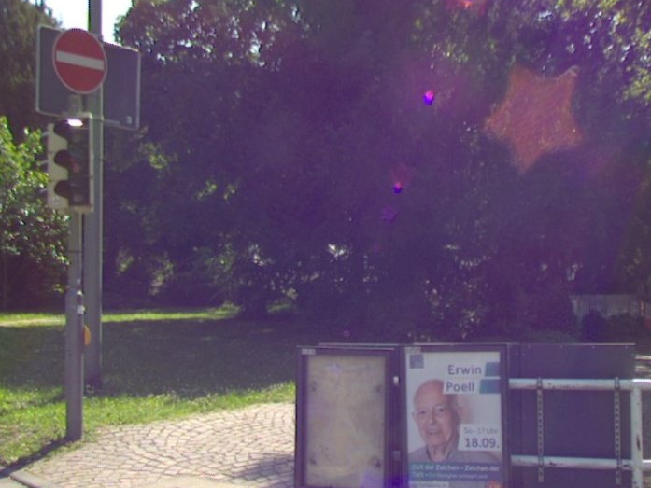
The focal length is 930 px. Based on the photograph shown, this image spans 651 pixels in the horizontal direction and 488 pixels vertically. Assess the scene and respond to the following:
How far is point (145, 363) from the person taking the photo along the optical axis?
15155 mm

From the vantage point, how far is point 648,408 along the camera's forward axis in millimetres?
5281

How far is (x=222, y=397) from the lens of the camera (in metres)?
10.8

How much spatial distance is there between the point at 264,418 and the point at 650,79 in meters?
21.0

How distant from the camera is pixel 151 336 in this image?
21078 millimetres

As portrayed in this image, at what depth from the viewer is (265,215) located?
17.7m

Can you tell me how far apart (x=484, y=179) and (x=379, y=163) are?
2.94 m

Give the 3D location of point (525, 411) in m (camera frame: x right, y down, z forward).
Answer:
(1.21, 0.98, 5.56)

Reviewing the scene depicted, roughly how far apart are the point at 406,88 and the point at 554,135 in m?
4.07

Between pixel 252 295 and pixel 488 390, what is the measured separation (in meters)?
21.9

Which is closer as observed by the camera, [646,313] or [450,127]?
[450,127]

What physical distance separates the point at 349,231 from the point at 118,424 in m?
8.25

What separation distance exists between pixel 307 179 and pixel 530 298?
504 centimetres

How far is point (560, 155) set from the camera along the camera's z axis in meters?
18.2

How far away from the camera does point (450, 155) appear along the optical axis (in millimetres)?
18543

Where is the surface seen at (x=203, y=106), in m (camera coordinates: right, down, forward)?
(-2.47, -2.73, 19.23)

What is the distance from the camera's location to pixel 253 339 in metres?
19.0

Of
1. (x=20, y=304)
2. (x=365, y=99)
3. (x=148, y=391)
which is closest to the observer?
(x=148, y=391)

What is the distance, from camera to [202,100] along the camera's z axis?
19.0 meters

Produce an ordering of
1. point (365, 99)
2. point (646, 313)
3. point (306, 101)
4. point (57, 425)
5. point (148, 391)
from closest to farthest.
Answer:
point (57, 425) → point (148, 391) → point (365, 99) → point (306, 101) → point (646, 313)

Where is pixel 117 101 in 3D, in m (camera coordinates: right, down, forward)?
(-2.64, -1.76, 12.04)

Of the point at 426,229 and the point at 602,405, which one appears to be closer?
the point at 602,405

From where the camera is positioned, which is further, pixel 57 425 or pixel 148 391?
pixel 148 391
